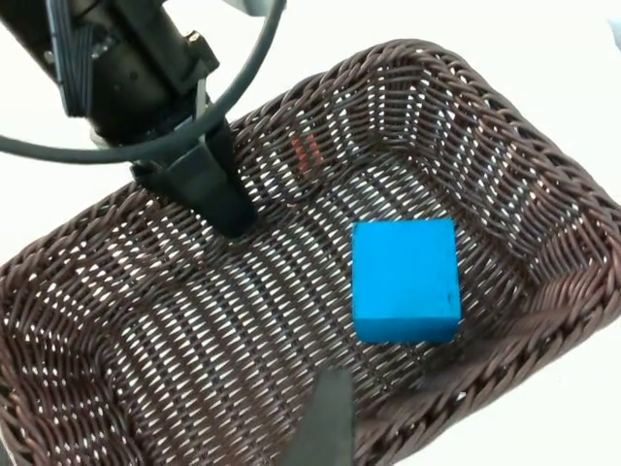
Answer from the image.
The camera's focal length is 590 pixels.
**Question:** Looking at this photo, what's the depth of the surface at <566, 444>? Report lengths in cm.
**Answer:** 42.6

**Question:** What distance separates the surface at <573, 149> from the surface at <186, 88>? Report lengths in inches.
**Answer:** 16.1

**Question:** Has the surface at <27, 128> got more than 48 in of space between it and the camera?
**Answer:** Nope.

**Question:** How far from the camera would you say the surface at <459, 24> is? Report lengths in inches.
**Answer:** 25.1

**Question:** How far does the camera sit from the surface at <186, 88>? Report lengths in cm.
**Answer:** 27.6

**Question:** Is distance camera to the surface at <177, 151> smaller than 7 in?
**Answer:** Nope.

